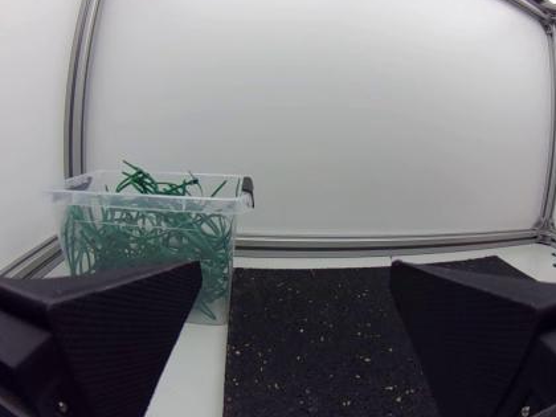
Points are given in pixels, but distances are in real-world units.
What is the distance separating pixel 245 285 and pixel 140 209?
0.220m

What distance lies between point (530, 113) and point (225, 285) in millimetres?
947

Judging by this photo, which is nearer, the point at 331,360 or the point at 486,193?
the point at 331,360

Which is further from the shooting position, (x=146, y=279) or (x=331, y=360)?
(x=331, y=360)

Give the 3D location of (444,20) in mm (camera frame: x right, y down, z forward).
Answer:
(408, -461, 552)

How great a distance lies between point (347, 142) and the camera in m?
0.615

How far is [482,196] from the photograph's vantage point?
685 mm

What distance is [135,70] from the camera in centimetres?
53.4

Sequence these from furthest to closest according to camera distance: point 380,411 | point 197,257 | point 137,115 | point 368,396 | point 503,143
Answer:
point 503,143 → point 137,115 → point 197,257 → point 368,396 → point 380,411

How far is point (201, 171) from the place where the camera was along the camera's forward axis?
0.600m

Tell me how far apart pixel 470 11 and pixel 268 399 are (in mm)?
922

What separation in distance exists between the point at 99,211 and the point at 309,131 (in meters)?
0.432

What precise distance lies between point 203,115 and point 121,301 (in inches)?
22.12

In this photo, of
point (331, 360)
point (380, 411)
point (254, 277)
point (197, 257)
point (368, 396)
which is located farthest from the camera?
point (254, 277)

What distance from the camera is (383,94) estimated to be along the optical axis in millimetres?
594

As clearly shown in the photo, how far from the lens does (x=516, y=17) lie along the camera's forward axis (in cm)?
55.3

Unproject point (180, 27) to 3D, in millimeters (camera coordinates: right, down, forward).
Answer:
(-208, -371, 519)

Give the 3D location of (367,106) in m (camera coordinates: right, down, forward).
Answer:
(0.191, -0.218, 0.598)

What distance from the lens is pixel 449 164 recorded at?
0.651m

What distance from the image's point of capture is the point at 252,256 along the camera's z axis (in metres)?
0.606

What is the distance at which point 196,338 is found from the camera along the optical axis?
0.343 meters

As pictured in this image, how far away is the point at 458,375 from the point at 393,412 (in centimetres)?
21.9

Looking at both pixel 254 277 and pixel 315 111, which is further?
pixel 315 111
